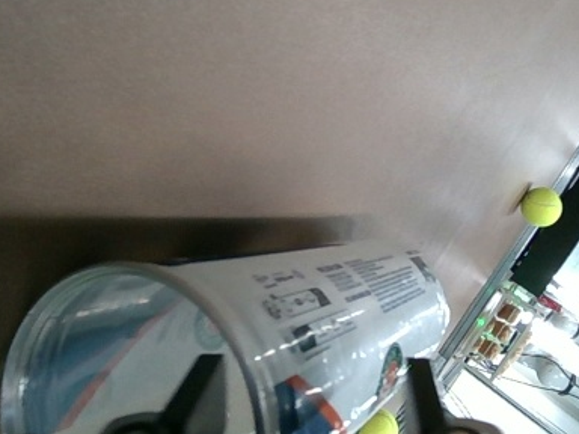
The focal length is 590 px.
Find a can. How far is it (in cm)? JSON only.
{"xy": [314, 329], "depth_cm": 16.0}
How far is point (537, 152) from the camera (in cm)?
82.4
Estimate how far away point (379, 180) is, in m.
0.31
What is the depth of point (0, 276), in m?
0.13
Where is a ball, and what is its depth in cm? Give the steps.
Position in the image: (543, 204)
Edges: (541, 187), (541, 226)
Apparent size = 226 - 187 = 39 px
True size ~ 6.7 cm
Distance = focal length * true size / apparent size = 590 * 6.7 / 39 = 101.4 cm
